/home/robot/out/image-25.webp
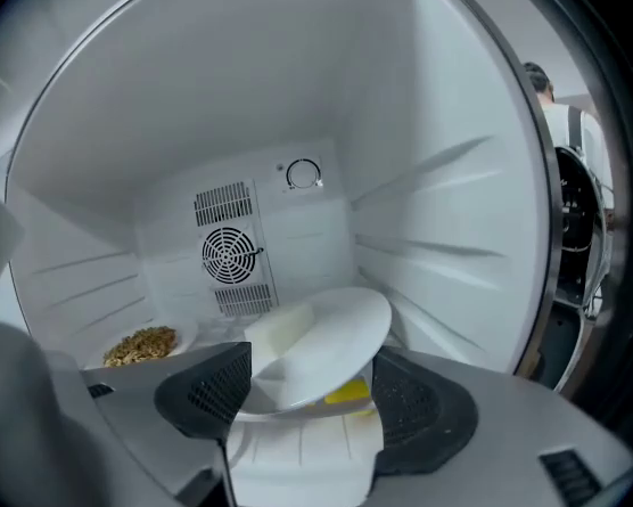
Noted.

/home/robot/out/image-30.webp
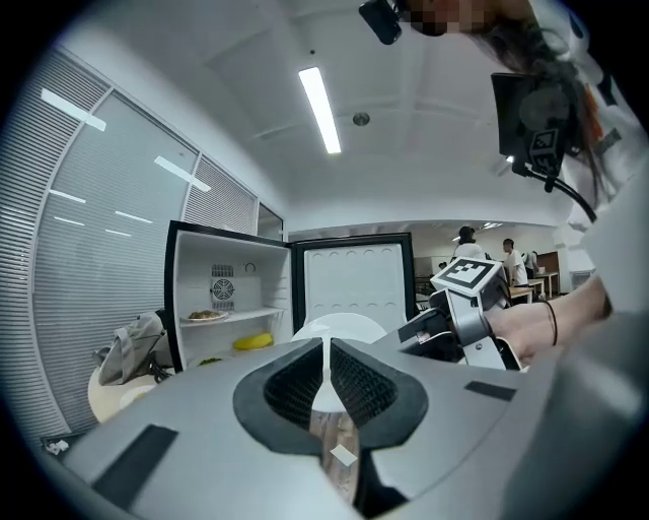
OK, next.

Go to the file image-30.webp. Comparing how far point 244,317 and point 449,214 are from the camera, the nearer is point 244,317.
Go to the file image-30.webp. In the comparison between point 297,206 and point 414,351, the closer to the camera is point 414,351.
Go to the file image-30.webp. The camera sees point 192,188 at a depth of 114cm.
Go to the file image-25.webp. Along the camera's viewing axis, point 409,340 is 11cm out.
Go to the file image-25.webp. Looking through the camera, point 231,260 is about 22cm away.
